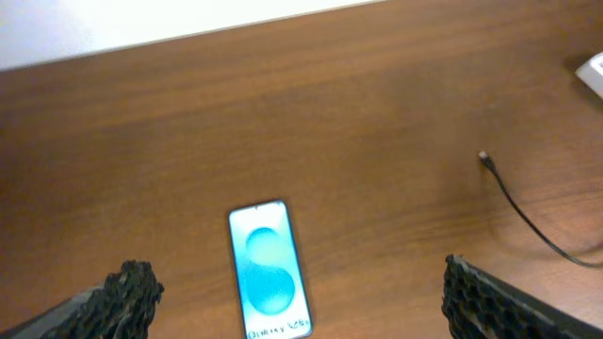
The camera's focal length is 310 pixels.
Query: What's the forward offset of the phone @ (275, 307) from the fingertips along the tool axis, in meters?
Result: ~0.172 meters.
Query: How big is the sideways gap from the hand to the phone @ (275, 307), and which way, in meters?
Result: Left: 0.030 meters.
